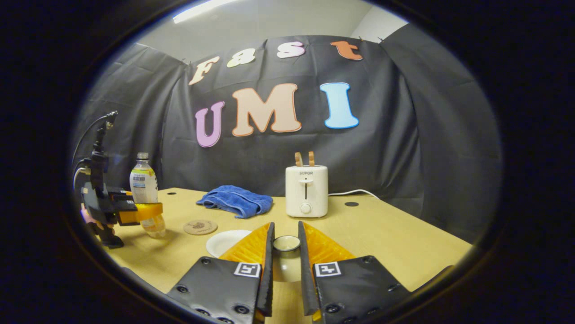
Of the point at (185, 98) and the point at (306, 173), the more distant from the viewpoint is the point at (185, 98).
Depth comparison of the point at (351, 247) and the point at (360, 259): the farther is the point at (351, 247).
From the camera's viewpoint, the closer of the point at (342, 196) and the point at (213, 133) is the point at (342, 196).
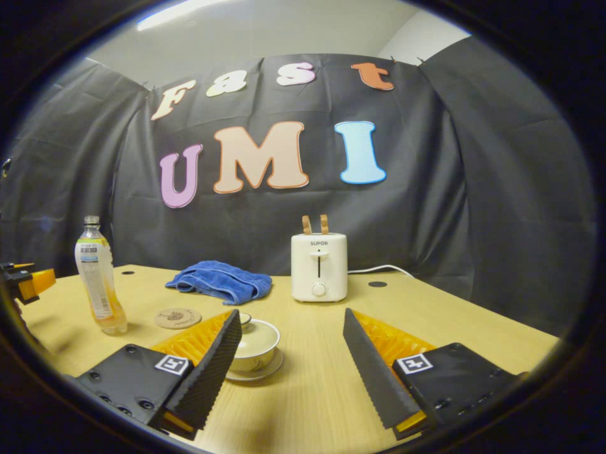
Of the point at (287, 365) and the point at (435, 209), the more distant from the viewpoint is the point at (435, 209).
